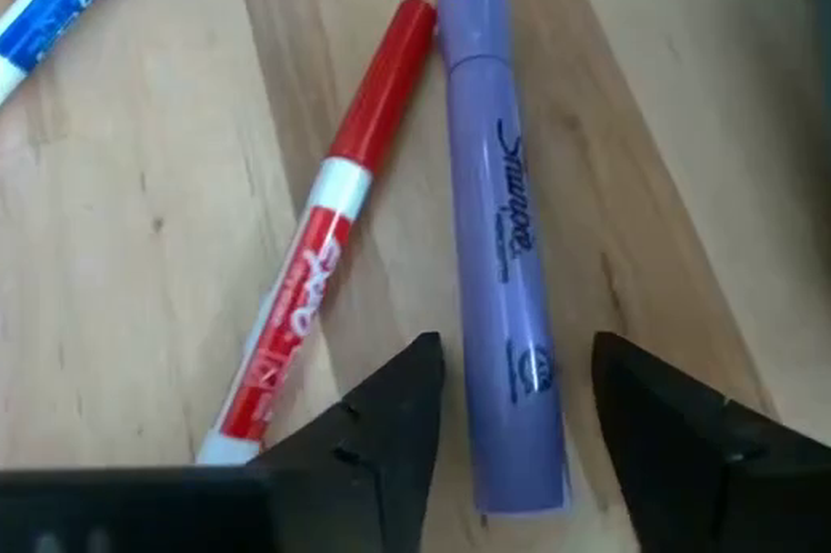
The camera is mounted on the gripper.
In this photo, which edge of the red marker near 312,282 faces toward the purple marker near 504,250: left or right?
Right.
If one person said the red marker near 312,282 is left of the purple marker near 504,250 and another said the purple marker near 504,250 is left of the red marker near 312,282, which claim would be right, the first claim or the second claim?
The first claim.
